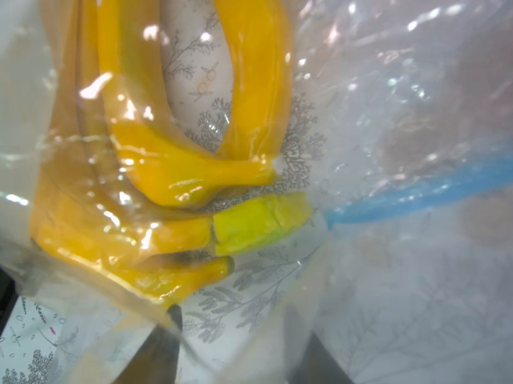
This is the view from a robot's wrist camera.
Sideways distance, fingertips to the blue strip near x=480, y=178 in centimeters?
10.6 cm right
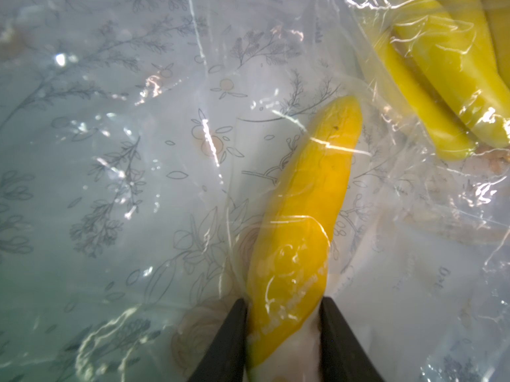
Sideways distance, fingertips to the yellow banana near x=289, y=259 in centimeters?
0.3 cm right
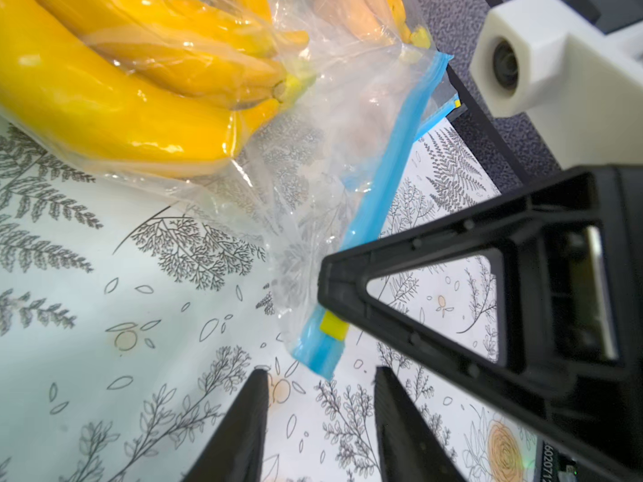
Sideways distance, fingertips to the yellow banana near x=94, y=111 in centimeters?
7.5 cm left
